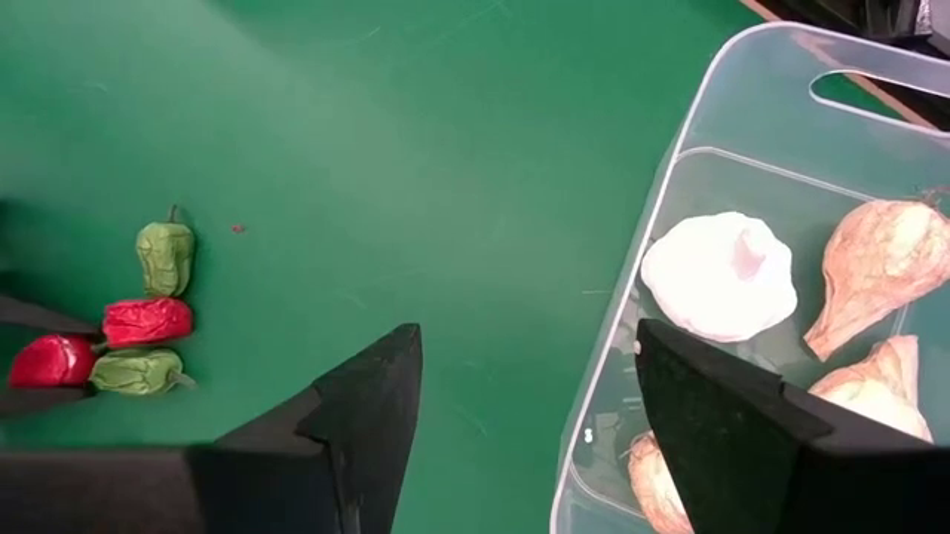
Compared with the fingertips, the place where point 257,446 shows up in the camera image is lower.
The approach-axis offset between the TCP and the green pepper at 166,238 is 127 mm.
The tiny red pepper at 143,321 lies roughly 203 mm from the fingertips.
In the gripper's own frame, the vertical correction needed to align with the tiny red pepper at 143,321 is 48 mm down.
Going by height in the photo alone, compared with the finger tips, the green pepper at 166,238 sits higher.
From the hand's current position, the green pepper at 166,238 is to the left.
